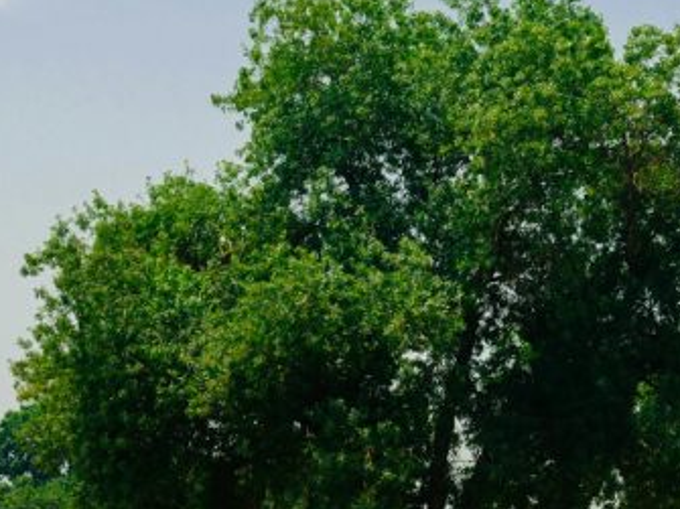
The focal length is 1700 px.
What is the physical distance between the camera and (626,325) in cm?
4592

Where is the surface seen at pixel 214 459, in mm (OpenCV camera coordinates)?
(-3362, 5515, 45992)

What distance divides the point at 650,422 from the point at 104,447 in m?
14.6

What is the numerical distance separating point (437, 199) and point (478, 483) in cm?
773

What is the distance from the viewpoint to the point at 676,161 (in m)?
44.6

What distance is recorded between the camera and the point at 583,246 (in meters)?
44.4

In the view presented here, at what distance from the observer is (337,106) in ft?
155

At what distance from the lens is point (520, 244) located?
44989 mm

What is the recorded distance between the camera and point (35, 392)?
48484mm

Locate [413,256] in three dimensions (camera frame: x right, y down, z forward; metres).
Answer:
(1.84, 0.05, 42.59)

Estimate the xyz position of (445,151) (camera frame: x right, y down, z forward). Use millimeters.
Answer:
(2869, -2807, 46042)

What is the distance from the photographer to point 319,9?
4784 centimetres

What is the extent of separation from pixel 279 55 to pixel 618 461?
14.8 m

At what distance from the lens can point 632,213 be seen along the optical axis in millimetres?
44915

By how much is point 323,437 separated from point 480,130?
8.66 metres

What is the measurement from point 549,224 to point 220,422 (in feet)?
33.4

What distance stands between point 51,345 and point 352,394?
842 centimetres

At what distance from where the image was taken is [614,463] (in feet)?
151
